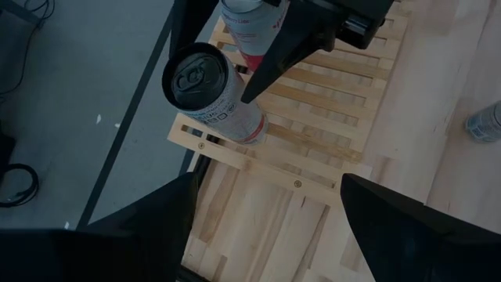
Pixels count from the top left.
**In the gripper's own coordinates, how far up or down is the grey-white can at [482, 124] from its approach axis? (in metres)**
down 0.046 metres

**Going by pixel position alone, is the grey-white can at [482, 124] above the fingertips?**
yes

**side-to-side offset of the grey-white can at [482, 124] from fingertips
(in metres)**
right 0.331 metres

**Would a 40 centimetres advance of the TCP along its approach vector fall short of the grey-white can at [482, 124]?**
no

